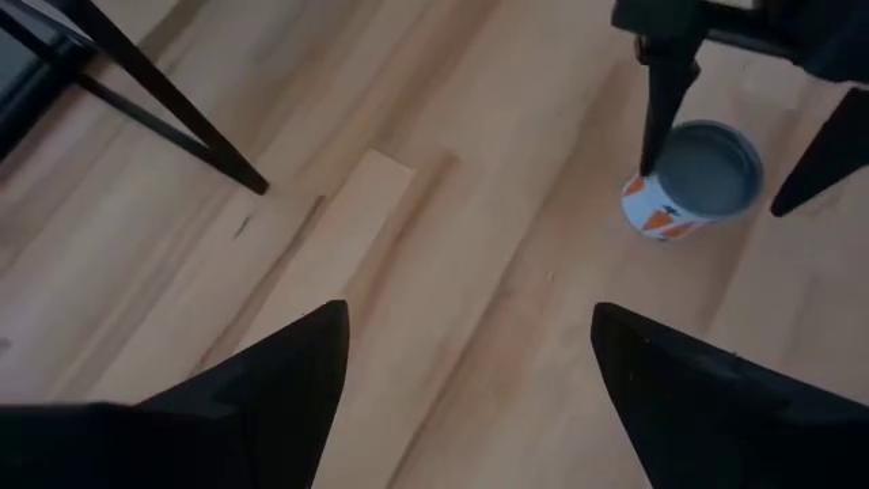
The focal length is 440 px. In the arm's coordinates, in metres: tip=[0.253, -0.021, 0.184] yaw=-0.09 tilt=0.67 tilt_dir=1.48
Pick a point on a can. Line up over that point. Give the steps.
Can: at (701, 188)
Going straight down, the gripper lands at: (451, 368)
Gap right in the picture ≈ 0.152 m
Gap up in the picture ≈ 0.102 m
Picture right, in the arm's axes = (cos(yaw), sin(yaw)) = (cos(-0.09), sin(-0.09)) = (0.996, -0.090)
Picture up, in the arm's axes = (-sin(yaw), cos(yaw)) = (0.090, 0.996)
Move = gap right * picture right + gap up * picture up = 0.152 * (0.996, -0.090) + 0.102 * (0.090, 0.996) = (0.161, 0.088) m
New position = tip + move = (0.253, -0.021) + (0.161, 0.088) = (0.414, 0.067) m
Length of the move = sqrt(0.161^2 + 0.088^2) = 0.183 m
Already lined up (within 0.02 m)? 0.183 >= 0.02, so no
